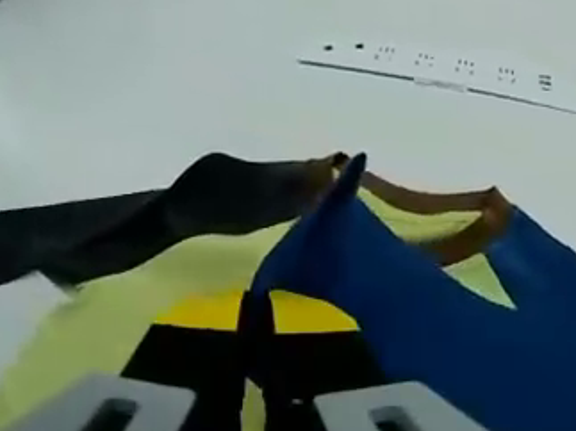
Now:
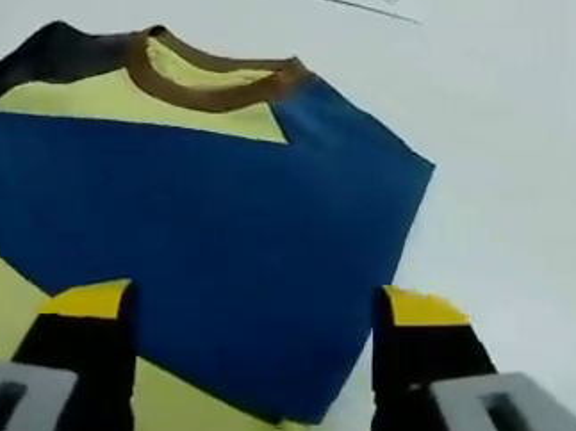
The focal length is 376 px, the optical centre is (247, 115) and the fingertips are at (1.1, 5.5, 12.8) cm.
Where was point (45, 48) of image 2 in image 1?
[210, 189]
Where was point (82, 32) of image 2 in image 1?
[245, 161]
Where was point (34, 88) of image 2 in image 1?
[207, 243]
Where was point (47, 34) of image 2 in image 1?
[206, 170]
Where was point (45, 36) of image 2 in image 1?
[205, 173]
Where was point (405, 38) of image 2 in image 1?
[574, 136]
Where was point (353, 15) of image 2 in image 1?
[523, 113]
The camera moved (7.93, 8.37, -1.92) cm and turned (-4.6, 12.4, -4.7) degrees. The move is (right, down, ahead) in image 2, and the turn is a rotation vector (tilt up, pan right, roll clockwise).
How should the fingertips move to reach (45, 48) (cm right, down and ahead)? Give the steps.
Match in image 1: (210, 189)
Lens distortion: too large to triangulate
Depth ≈ 27.9 cm
Right of the camera ≈ -16.9 cm
Down from the camera ≈ -5.6 cm
Offset = (right, down, depth) - fingertips = (-16.9, -5.6, 27.9) - (1.1, 5.5, 12.8) = (-18.0, -11.1, 15.1) cm
Between the fingers? no
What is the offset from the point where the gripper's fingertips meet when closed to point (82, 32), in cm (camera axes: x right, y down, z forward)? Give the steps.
Match in image 1: (245, 161)
Lens distortion: too large to triangulate
Depth ≈ 30.3 cm
Right of the camera ≈ -14.5 cm
Down from the camera ≈ -7.3 cm
Offset = (right, down, depth) - fingertips = (-14.5, -7.3, 30.3) - (1.1, 5.5, 12.8) = (-15.6, -12.8, 17.5) cm
Between the fingers? no
